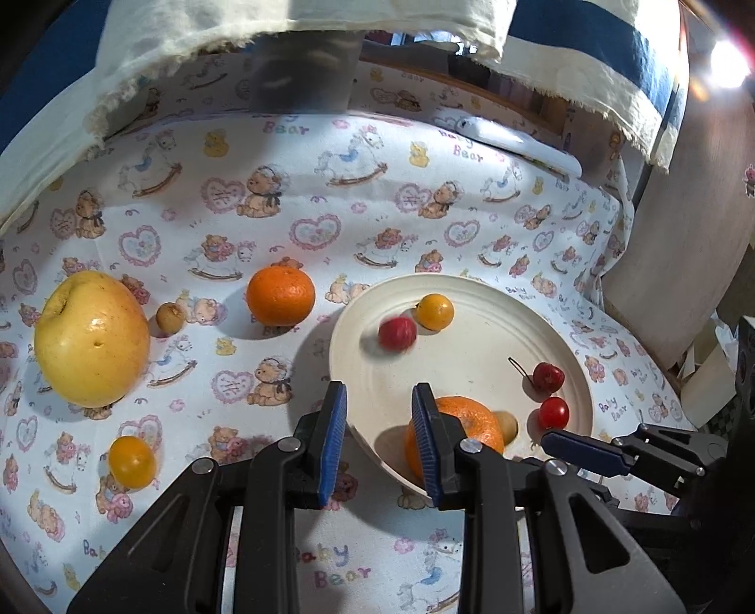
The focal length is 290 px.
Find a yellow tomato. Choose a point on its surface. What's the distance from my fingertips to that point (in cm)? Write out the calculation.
Where the fingertips would meet: pixel (375, 390), depth ≈ 13.1 cm
Yellow tomato: pixel (434, 311), depth ≈ 21.3 cm
Forward = object depth - fingertip depth = 21.3 - 13.1 = 8.2 cm
Right of the fingertips ≈ 4.4 cm
Down from the fingertips ≈ -3.8 cm
Total distance = sqrt(forward^2 + right^2 + down^2) = sqrt(8.2^2 + 4.4^2 + (-3.8)^2) = 10.1 cm
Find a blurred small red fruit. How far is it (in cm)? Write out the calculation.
Position in the image: (398, 333)
Edges: (377, 334), (416, 334)
Apparent span = 416 - 377 = 39 px
True span ≈ 2.7 cm
Distance from the camera = focal length * true span / apparent span = 290 * 2.7 / 39 = 20.1 cm
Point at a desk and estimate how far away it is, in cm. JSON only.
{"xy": [330, 199], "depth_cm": 18.1}
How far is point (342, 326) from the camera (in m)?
0.182
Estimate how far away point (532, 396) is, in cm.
19.0
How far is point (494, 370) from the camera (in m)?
0.203
